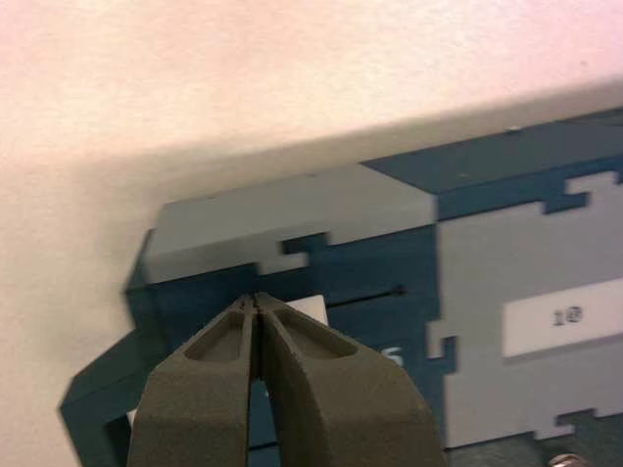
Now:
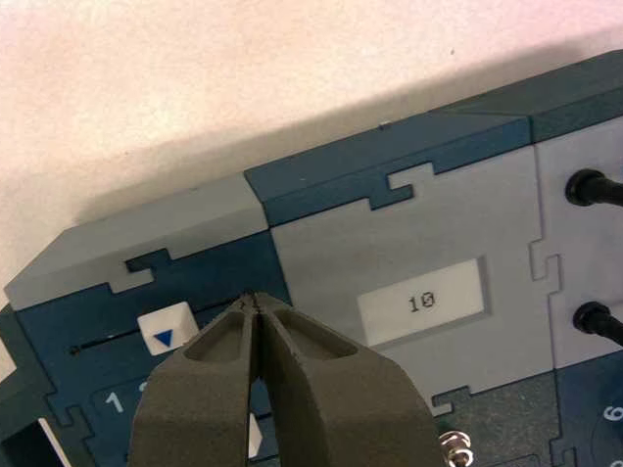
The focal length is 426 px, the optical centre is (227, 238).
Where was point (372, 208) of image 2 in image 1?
[543, 212]
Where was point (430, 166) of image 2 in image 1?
[612, 175]
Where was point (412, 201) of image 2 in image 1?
[585, 209]
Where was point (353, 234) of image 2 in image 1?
[517, 238]
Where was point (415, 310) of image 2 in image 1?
[559, 325]
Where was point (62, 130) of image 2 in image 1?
[172, 98]
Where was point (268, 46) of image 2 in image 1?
[400, 35]
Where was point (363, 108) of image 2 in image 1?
[484, 111]
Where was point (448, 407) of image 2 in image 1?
[568, 429]
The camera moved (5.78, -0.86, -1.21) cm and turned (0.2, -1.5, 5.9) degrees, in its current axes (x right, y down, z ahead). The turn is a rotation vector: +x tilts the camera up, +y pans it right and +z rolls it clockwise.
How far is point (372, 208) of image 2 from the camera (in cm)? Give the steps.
Match in image 1: (543, 212)
Lens distortion: small
With the camera's turn undone = (543, 212) rotated by (-0.2, 1.5, -5.9) degrees = (556, 179)
Disparity in x = 556 - 372 = 184 px
Pixels from centre = 556 - 227 = 329 px
Depth = (focal length × move right - pixels from centre × move ahead) / disparity = (426 × 5.78 - 329 × (-1.21)) / 184 = (2462.28 - (-398.09)) / 184 = 2860.37 / 184 = 15.5 cm
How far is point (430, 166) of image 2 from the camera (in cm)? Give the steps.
Match in image 1: (612, 175)
Lens distortion: small
With the camera's turn undone = (612, 175) rotated by (-0.2, 1.5, -5.9) degrees = (624, 134)
Disparity in x = 624 - 430 = 194 px
Pixels from centre = 624 - 227 = 397 px
Depth = (focal length × move right - pixels from centre × move ahead) / disparity = (426 × 5.78 - 397 × (-1.21)) / 194 = (2462.28 - (-480.37)) / 194 = 2942.65 / 194 = 15.2 cm
